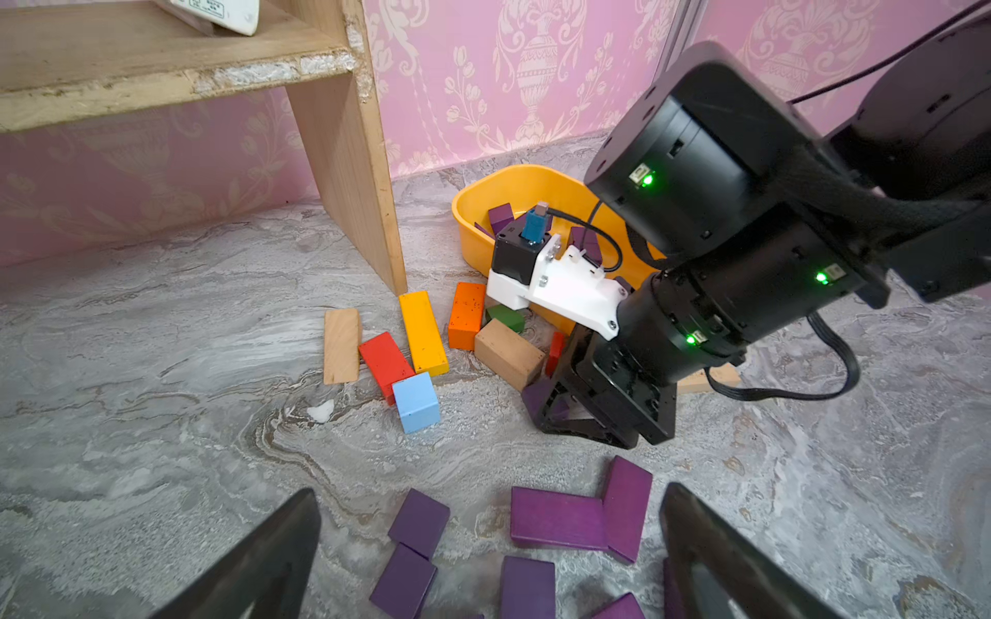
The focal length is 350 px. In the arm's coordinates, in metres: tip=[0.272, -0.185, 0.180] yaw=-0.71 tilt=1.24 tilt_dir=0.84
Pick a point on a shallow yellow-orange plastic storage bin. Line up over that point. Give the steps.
Shallow yellow-orange plastic storage bin: pixel (524, 183)
Where the gripper would land: (472, 594)
Offset right in the picture ≈ 0.051 m
Offset up in the picture ≈ 0.395 m
Picture right, in the arm's axes = (cos(yaw), sin(yaw)) = (cos(-0.71), sin(-0.71)) = (0.758, -0.652)
Picture up, in the arm's axes = (-sin(yaw), cos(yaw)) = (0.652, 0.758)
Move = offset right × picture right + offset up × picture up = 0.051 × (0.758, -0.652) + 0.395 × (0.652, 0.758) = (0.296, 0.266) m
New position = tip + move = (0.272, -0.185) + (0.296, 0.266) = (0.568, 0.081) m
Distance to move = √(0.296² + 0.266²) = 0.398 m
Lined up already (within 0.02 m)? 0.398 ≥ 0.02, so no
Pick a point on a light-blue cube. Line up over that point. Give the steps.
Light-blue cube: pixel (414, 392)
Where the gripper would land: (472, 594)
Offset right in the picture ≈ -0.051 m
Offset up in the picture ≈ 0.113 m
Picture right, in the arm's axes = (cos(yaw), sin(yaw)) = (cos(-0.71), sin(-0.71)) = (0.758, -0.652)
Picture up, in the arm's axes = (-sin(yaw), cos(yaw)) = (0.652, 0.758)
Move = offset right × picture right + offset up × picture up = -0.051 × (0.758, -0.652) + 0.113 × (0.652, 0.758) = (0.035, 0.119) m
New position = tip + move = (0.272, -0.185) + (0.035, 0.119) = (0.307, -0.066) m
Distance to move = √(0.035² + 0.119²) = 0.124 m
Lined up already (within 0.02 m)? 0.124 ≥ 0.02, so no
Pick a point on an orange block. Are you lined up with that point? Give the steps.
Orange block: pixel (469, 295)
Where the gripper would land: (472, 594)
Offset right in the picture ≈ -0.012 m
Offset up in the picture ≈ 0.216 m
Picture right, in the arm's axes = (cos(yaw), sin(yaw)) = (cos(-0.71), sin(-0.71)) = (0.758, -0.652)
Picture up, in the arm's axes = (-sin(yaw), cos(yaw)) = (0.652, 0.758)
Move = offset right × picture right + offset up × picture up = -0.012 × (0.758, -0.652) + 0.216 × (0.652, 0.758) = (0.132, 0.172) m
New position = tip + move = (0.272, -0.185) + (0.132, 0.172) = (0.404, -0.013) m
Distance to move = √(0.132² + 0.172²) = 0.217 m
Lined up (within 0.02 m)? 0.217 ≥ 0.02, so no
